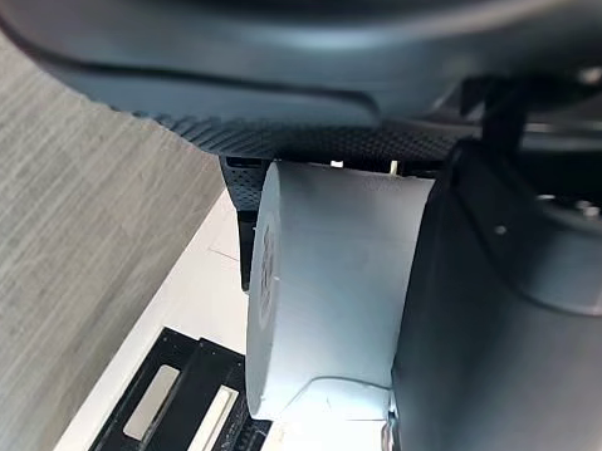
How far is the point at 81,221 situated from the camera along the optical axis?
1.203 m

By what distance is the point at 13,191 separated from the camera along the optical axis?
0.968m

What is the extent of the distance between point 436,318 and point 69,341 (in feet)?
5.147

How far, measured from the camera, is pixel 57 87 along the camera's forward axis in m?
0.987

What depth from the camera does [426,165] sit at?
0.096 meters

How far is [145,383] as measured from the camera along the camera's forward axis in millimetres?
1554

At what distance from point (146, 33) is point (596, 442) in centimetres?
7.5

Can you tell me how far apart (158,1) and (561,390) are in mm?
63

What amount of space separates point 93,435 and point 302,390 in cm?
178.0

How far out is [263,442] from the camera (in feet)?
4.712

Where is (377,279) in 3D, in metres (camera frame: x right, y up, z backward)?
(0.015, -0.011, -0.073)

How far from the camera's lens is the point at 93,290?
4.485ft

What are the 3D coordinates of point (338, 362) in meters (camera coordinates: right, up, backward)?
(0.007, -0.027, -0.071)

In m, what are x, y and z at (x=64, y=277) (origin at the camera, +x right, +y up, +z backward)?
(-0.712, -0.161, -1.216)

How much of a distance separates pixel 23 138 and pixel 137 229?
1.876 feet

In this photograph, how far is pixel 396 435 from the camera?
0.207 ft

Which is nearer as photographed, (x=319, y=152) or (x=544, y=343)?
(x=544, y=343)

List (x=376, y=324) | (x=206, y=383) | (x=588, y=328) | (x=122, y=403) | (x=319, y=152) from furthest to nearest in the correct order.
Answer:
(x=122, y=403) > (x=206, y=383) > (x=319, y=152) > (x=376, y=324) > (x=588, y=328)

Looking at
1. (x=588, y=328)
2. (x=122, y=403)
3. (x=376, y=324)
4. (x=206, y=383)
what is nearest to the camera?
(x=588, y=328)

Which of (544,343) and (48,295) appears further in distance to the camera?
(48,295)

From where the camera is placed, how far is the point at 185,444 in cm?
116.9

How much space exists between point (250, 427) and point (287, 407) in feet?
5.248

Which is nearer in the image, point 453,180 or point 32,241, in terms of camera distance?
point 453,180
